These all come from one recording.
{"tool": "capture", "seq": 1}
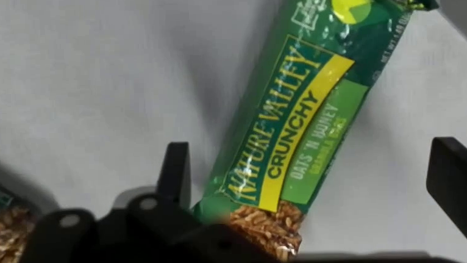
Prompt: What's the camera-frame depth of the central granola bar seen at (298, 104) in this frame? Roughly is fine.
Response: 6 inches

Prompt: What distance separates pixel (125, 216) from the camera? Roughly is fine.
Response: 4 inches

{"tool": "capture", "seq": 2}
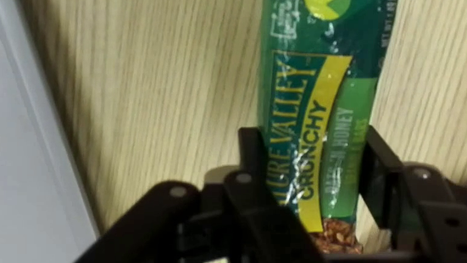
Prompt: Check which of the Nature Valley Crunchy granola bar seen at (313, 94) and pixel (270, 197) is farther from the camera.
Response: the Nature Valley Crunchy granola bar seen at (313, 94)

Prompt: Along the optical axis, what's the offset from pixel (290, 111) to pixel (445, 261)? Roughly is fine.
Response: -2 inches

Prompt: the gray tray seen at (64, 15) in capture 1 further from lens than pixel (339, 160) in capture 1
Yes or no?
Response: no

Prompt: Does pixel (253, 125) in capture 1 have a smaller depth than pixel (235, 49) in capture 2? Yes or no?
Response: yes

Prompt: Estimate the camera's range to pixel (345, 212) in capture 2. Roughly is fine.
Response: 6 inches

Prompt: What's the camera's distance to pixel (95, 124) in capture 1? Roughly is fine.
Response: 7 inches

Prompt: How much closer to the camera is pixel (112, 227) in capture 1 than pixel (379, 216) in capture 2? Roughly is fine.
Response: 1 inch

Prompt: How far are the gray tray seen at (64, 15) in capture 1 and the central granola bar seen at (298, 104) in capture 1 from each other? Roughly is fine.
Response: 4 inches

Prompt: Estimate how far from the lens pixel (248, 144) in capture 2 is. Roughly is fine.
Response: 6 inches

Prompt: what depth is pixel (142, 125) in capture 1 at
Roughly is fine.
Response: 7 inches

